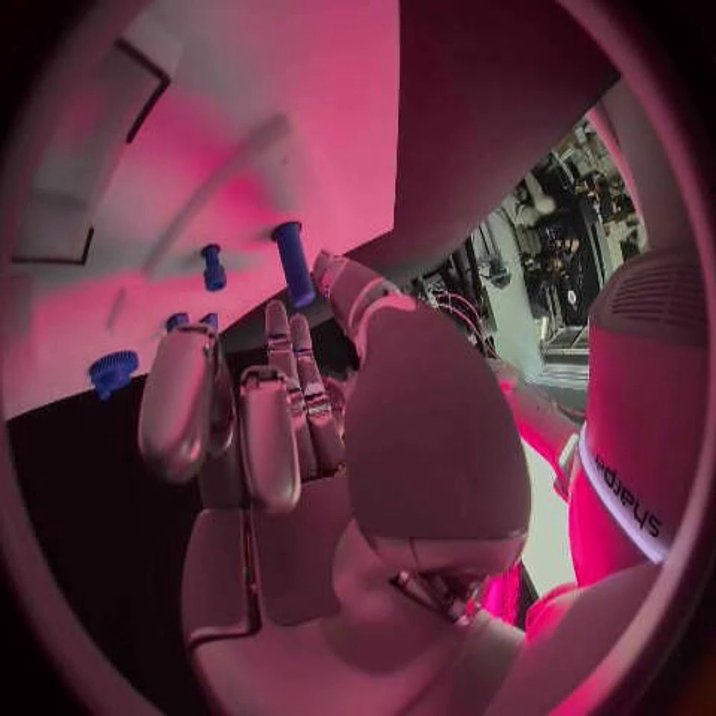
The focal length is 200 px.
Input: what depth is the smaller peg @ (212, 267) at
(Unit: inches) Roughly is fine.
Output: Looks like 4 in.
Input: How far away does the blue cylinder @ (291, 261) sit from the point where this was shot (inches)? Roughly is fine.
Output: Looks like 5 in.
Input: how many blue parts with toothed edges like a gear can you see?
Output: there's just one.
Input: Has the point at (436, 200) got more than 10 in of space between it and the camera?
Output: No
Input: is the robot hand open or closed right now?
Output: mostly open
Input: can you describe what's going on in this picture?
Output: a robot hand with jointed fingers is reaching toward a pale surface lit in pink, with several blue parts on it. a robot body with lettering on it is on the right, and there's a cluttered area in the background. the whole view is round, like it's through a fisheye lens.
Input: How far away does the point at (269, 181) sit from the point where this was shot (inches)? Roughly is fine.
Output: Estimated at 3 in.
